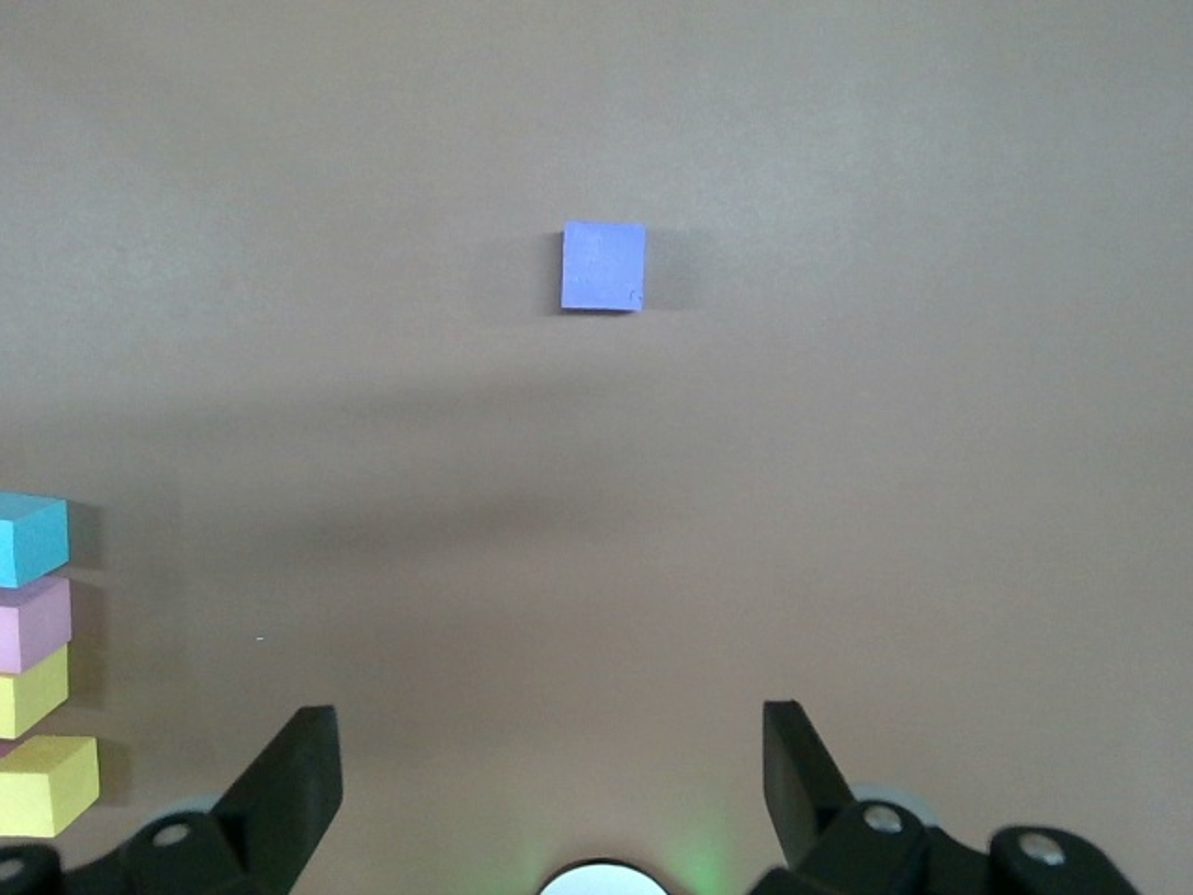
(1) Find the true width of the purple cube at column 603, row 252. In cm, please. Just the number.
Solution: 5.9
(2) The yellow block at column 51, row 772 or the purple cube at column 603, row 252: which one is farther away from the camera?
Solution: yellow block
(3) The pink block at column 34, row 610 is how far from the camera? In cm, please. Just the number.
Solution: 62.0
